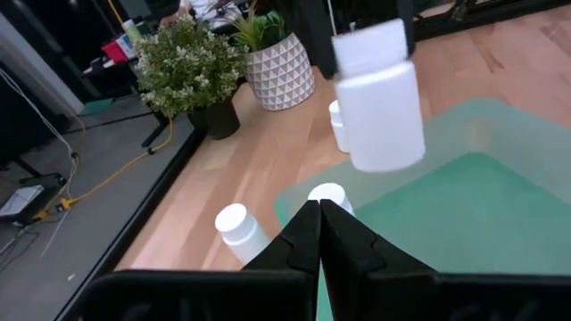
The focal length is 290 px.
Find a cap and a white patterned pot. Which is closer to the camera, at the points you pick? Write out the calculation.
Cap: at (371, 48), depth ≈ 12.9 cm
White patterned pot: at (280, 78), depth ≈ 53.1 cm
Depths: 12.9 < 53.1
Closer: cap
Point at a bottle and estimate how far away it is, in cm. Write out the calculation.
Position in the image: (376, 85)
Edge pixels: (364, 29), (394, 170)
Size in pixels = √((394 − 364)² + (170 − 29)²) = 144 px
Real size ≈ 6.9 cm
Distance = focal length × real size ÷ size in pixels = 290 × 6.9 ÷ 144 = 13.9 cm
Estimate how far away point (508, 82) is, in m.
0.408
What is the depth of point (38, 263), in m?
1.909
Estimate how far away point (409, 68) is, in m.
0.134
